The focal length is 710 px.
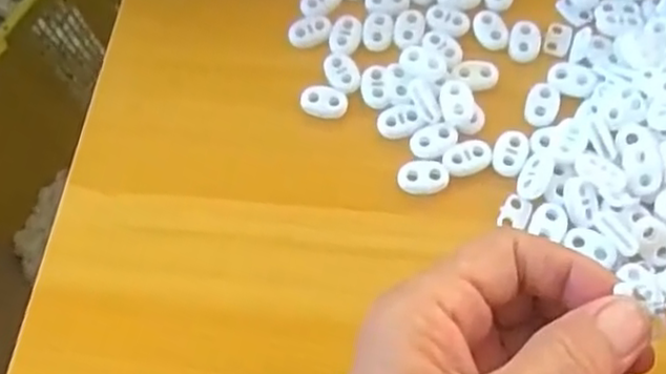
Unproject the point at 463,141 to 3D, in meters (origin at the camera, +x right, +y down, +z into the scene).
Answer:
(0.061, -0.021, 0.328)

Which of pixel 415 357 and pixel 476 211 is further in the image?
pixel 476 211

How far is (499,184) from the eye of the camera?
0.32 metres

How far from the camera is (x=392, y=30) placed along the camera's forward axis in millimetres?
353

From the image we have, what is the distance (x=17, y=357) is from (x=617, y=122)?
0.28 metres

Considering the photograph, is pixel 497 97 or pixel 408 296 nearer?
pixel 408 296

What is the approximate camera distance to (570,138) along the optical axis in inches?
12.56

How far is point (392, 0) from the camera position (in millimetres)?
361

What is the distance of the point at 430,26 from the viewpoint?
353mm

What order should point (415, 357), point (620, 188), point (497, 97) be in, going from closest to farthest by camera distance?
1. point (415, 357)
2. point (620, 188)
3. point (497, 97)

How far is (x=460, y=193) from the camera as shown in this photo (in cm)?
32.0

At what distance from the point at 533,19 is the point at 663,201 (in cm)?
11.1

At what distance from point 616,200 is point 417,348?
0.495 feet

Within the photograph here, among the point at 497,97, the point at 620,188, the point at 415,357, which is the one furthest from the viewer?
the point at 497,97

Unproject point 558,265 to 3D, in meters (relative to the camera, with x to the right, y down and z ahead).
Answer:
(0.069, 0.024, 0.217)

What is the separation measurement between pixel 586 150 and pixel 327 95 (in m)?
0.12

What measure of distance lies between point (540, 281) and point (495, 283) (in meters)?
0.01

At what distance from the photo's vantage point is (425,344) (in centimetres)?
20.1

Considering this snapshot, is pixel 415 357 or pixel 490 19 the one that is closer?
pixel 415 357

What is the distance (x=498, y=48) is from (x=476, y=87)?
26 millimetres

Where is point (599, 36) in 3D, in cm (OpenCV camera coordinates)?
(13.0, -7.4, 34.5)

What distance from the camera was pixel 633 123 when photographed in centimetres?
31.5

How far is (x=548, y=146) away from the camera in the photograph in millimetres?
320
